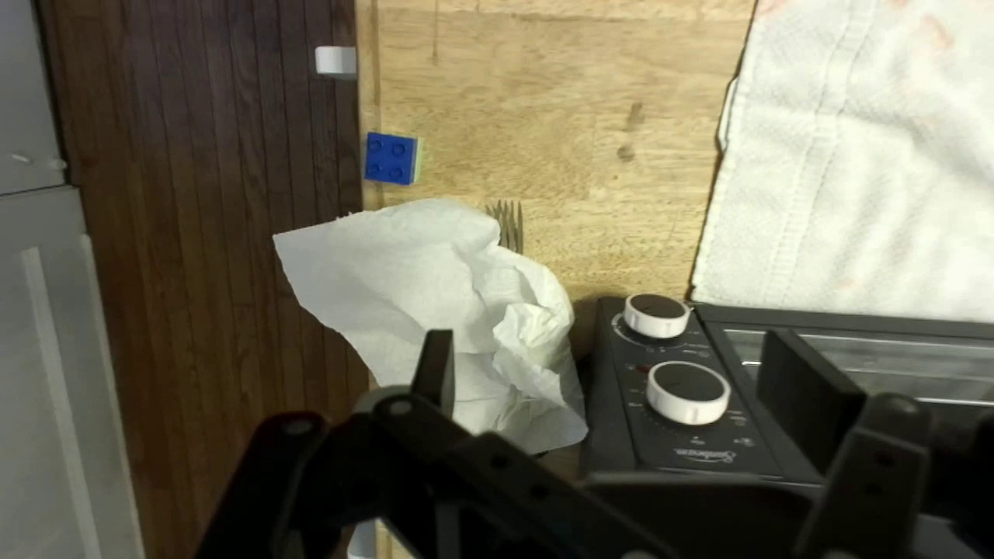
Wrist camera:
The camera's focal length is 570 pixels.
The block @ x=391, y=150 is approximately 3.5 centimeters in width.
